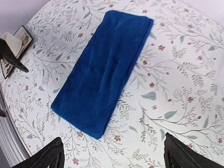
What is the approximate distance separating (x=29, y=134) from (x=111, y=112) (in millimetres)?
271

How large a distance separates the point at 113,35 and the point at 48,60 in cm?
21.3

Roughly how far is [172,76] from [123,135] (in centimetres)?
17.0

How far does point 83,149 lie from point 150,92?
0.661 feet

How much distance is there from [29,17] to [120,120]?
28.22 inches

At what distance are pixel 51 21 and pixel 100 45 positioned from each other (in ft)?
0.943

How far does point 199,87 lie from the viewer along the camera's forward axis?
0.744 ft

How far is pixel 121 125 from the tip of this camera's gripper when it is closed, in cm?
15.6

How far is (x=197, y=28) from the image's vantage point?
0.874 feet

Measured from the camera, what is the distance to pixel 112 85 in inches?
10.25

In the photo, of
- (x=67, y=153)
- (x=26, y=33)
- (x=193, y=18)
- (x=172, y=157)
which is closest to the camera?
(x=172, y=157)

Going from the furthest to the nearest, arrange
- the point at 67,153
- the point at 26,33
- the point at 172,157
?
the point at 26,33, the point at 67,153, the point at 172,157

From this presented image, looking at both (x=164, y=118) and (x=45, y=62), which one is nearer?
(x=164, y=118)

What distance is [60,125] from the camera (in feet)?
0.887

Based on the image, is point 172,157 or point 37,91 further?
point 37,91

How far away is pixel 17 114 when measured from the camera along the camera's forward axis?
1.023ft

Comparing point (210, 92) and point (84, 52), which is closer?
point (210, 92)

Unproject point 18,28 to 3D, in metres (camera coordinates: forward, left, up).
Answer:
(0.480, 0.538, 0.313)

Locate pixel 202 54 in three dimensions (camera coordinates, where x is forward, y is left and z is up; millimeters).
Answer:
(245, -234, 76)

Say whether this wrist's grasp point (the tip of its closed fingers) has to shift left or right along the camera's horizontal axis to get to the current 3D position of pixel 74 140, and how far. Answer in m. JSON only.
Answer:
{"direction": "left", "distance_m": 0.093}

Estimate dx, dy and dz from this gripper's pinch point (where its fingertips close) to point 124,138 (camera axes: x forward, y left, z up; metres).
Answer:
(0.141, -0.024, -0.065)

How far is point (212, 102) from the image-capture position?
0.210 meters

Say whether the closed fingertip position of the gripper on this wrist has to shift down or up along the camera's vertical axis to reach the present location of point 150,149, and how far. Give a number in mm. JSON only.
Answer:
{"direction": "down", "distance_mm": 88}

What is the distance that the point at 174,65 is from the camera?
254 mm

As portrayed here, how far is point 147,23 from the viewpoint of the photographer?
293mm

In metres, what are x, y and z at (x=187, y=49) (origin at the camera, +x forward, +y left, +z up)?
(0.257, -0.192, 0.086)

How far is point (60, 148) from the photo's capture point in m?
0.087
